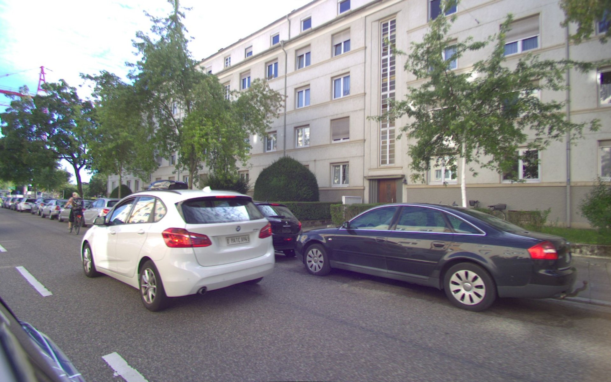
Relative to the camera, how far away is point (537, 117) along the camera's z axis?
831 cm

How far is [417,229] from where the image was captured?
192 inches

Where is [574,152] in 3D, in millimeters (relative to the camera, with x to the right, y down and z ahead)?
(11794, -1585, 13663)

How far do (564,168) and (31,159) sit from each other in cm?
3993

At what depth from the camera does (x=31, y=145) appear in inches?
1190

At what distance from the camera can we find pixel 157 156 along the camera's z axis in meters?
19.0

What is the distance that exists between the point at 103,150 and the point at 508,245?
93.1ft

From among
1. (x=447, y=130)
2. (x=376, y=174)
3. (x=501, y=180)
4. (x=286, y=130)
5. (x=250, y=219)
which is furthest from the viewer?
(x=286, y=130)

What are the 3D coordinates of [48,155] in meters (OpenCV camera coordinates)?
(-24.09, -3.20, 30.35)

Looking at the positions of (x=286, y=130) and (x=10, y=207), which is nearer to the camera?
(x=286, y=130)

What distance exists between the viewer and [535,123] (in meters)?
9.31

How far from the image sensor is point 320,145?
75.3 feet

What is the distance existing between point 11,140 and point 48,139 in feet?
13.2

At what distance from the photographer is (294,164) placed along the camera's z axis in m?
18.2

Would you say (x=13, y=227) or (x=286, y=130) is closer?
(x=13, y=227)

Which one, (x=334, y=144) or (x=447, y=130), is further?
(x=334, y=144)

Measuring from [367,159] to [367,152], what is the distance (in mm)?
504

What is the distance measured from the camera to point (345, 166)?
72.3ft

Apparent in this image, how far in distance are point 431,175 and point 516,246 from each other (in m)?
15.1

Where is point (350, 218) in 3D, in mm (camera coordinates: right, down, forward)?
(886, 484, 5620)

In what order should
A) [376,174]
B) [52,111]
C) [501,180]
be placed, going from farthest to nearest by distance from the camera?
[52,111] → [376,174] → [501,180]

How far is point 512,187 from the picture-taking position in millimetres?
15107

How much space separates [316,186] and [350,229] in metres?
13.0
